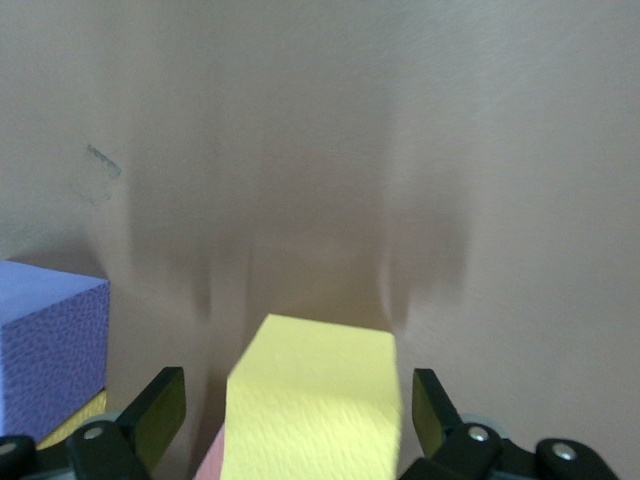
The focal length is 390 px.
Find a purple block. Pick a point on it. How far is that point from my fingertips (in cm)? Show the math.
Where the fingertips would meet: pixel (298, 390), depth ≈ 16.4 cm
Purple block: pixel (50, 350), depth ≈ 16.2 cm
Ahead = object depth - fingertip depth = 16.2 - 16.4 = -0.2 cm
Right of the fingertips ≈ -10.5 cm
Down from the fingertips ≈ -1.7 cm
Straight-line distance = √(ahead² + right² + down²) = √((-0.2)² + (-10.5)² + (-1.7)²) = 10.6 cm
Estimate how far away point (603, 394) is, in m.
0.18
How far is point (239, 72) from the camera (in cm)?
17.0
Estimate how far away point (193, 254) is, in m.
0.19
